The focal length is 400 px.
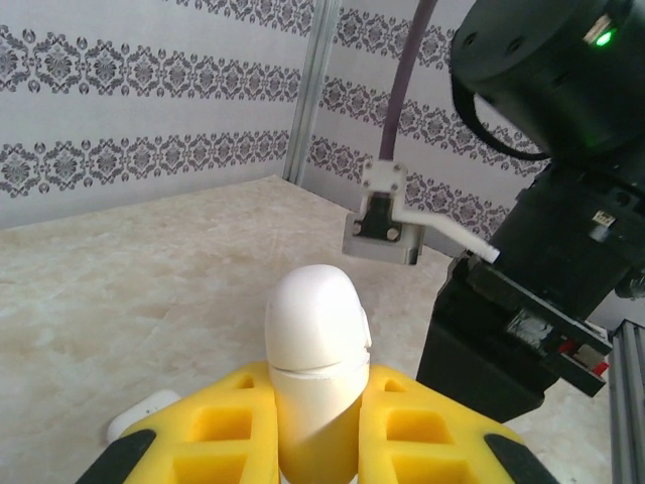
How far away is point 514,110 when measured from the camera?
0.480ft

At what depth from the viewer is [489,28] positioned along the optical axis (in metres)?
0.148

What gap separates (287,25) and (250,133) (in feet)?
0.726

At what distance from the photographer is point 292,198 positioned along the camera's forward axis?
2.729 feet

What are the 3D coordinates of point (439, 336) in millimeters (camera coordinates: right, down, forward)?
(59, 43, 187)

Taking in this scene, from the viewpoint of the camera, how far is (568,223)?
0.171 m

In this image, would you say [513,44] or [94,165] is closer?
[513,44]

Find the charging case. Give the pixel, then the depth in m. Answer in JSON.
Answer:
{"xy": [313, 322], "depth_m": 0.075}

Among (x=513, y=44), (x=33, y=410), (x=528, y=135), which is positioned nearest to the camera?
(x=513, y=44)

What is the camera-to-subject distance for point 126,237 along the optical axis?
21.77 inches

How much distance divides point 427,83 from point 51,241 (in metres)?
0.682

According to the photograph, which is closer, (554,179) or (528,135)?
(528,135)

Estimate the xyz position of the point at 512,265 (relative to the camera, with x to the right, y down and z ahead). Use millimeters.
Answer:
(91, 9, 183)

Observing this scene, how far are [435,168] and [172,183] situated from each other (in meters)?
0.506

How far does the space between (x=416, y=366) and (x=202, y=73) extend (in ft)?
1.876

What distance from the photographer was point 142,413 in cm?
30.0

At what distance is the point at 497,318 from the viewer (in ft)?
0.600

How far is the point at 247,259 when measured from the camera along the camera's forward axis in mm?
573
